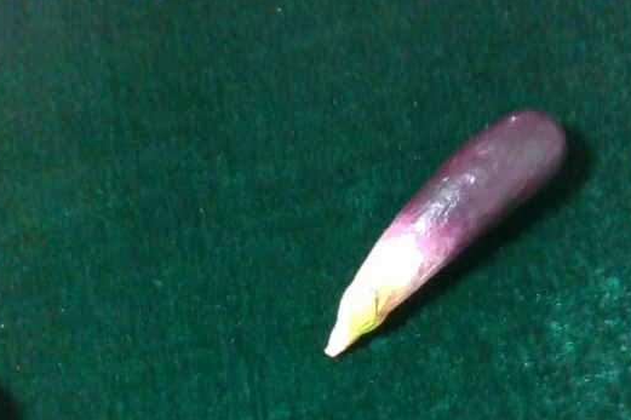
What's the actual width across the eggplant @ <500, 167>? 39 millimeters
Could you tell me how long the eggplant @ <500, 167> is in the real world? 151 millimeters
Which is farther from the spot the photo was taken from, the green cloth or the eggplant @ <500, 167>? the green cloth
